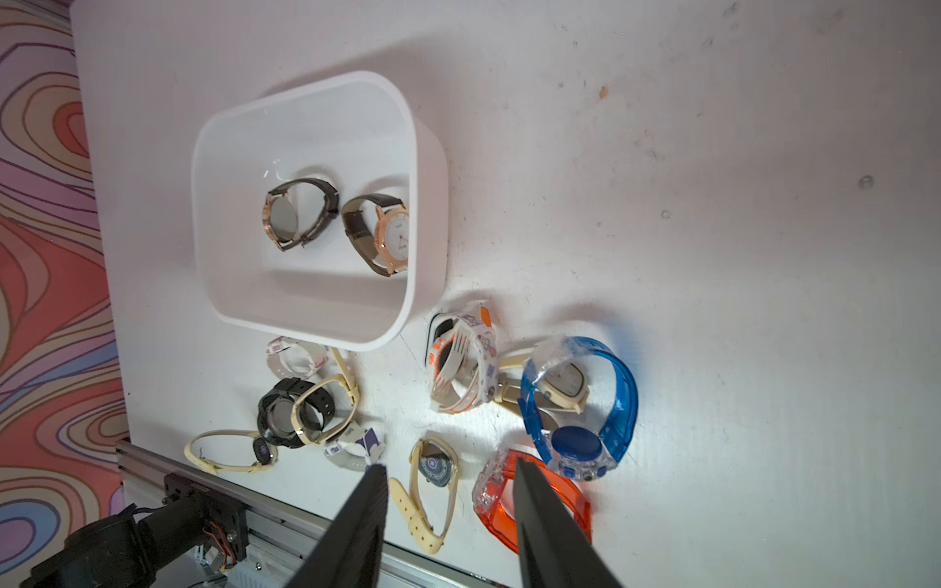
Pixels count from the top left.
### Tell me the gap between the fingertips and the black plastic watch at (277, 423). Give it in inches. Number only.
12.0

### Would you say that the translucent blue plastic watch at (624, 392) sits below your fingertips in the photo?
no

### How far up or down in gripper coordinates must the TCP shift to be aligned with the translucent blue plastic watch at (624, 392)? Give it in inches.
down: 2.1

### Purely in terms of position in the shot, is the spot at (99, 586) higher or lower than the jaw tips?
lower

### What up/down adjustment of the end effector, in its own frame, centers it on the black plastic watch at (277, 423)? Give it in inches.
down: 6.6

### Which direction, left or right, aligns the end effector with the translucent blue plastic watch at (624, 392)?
right

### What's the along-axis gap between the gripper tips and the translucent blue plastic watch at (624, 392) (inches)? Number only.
3.6

